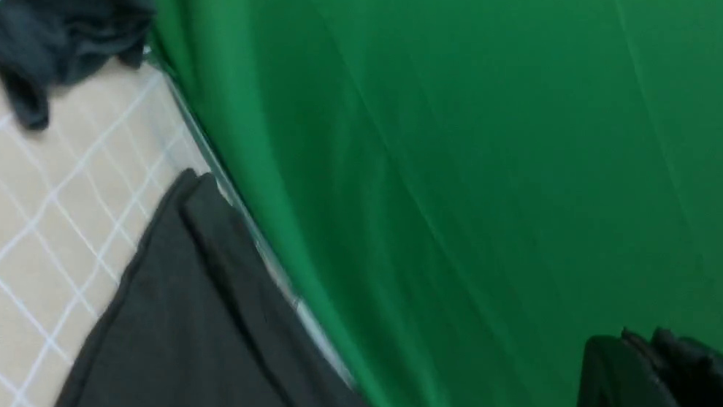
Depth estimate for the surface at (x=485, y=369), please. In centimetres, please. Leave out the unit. 77.3
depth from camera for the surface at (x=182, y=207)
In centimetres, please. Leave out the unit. 55.8
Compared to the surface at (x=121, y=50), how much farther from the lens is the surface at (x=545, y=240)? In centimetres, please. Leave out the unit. 15.2
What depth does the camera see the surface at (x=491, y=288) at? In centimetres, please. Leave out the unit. 71.7
